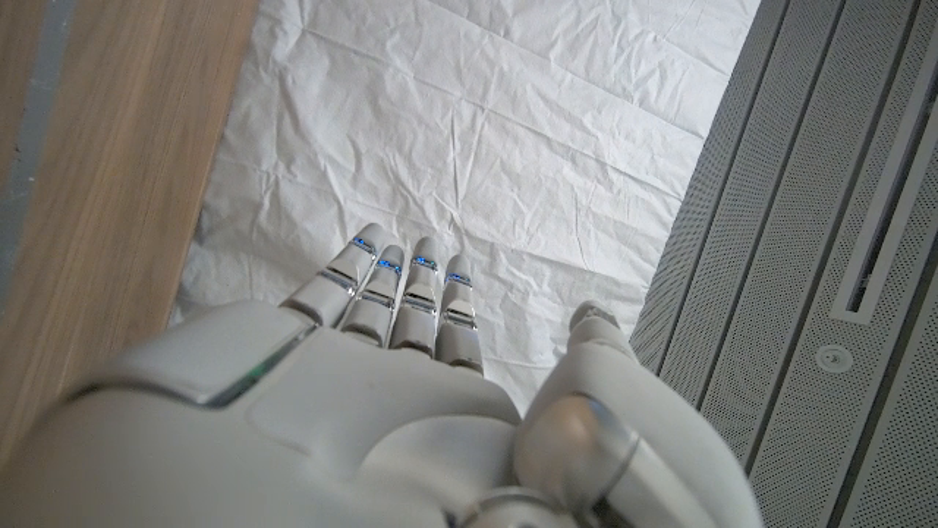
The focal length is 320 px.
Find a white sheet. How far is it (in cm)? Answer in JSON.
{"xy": [493, 123], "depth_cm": 56.7}
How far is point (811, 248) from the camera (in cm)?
104.7
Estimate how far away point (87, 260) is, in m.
0.30
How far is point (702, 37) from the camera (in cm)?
64.5
